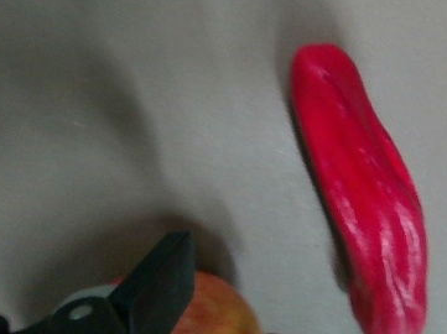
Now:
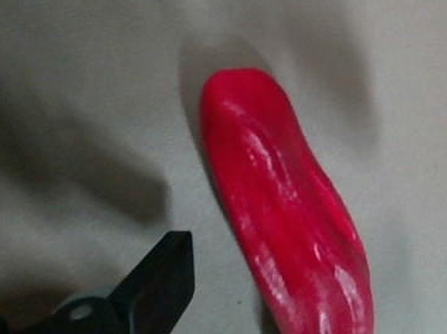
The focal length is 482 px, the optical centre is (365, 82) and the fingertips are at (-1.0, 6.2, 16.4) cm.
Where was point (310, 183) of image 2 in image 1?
[375, 135]
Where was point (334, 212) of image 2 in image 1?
[394, 160]
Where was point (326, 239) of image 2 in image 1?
[388, 179]
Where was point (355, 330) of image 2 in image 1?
[412, 258]
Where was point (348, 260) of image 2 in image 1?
[405, 197]
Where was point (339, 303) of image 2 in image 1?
[399, 233]
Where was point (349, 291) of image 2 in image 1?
[407, 223]
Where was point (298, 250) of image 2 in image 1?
[366, 186]
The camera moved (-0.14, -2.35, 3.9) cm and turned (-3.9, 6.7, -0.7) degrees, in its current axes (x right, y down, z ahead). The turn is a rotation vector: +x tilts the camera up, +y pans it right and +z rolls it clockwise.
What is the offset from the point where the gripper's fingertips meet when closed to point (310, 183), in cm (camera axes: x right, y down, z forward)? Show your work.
Same point in image 1: (375, 135)
Lens distortion: small
Corrected for the turn = (375, 135) rotated by (3.9, -6.7, 0.7) degrees = (318, 102)
Shift in y = 102 - 183 = -81 px
Pixels from centre = 102 - 82 = 20 px
Depth = (focal length * move down - pixels from centre * move ahead) / shift = (482 * (-2.35) - 20 * 3.9) / (-81) = (-1132.7 - 78) / (-81) = -1210.7 / (-81) = 14.9 cm
Right of the camera = (x - centre x) * depth / focal length = (310 - 365) * 14.9 / 482 = -1.7 cm
Down from the camera = (y - centre y) * depth / focal length = (183 - 82) * 14.9 / 482 = 3.1 cm
From the fingertips = (right, down, depth) - fingertips = (-1.7, 3.1, 14.9) - (-1.0, 6.2, 16.4) = (-0.7, -3.1, -1.5) cm
Would closing now pinch that exact spot? no
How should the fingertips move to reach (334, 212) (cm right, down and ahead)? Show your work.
Same point in image 1: (394, 160)
Lens distortion: small
Corrected for the turn = (394, 160) rotated by (3.9, -6.7, 0.7) degrees = (337, 127)
Shift in y = 127 - 212 = -85 px
Pixels from centre = 127 - 82 = 45 px
Depth = (focal length * move down - pixels from centre * move ahead) / shift = (482 * (-2.35) - 45 * 3.9) / (-85) = (-1132.7 - 175.5) / (-85) = -1308.2 / (-85) = 15.4 cm
Right of the camera = (x - centre x) * depth / focal length = (334 - 365) * 15.4 / 482 = -1.0 cm
Down from the camera = (y - centre y) * depth / focal length = (212 - 82) * 15.4 / 482 = 4.2 cm
From the fingertips = (right, down, depth) - fingertips = (-1.0, 4.2, 15.4) - (-1.0, 6.2, 16.4) = (0.0, -2.0, -1.0) cm
Would closing now pinch that exact spot? no
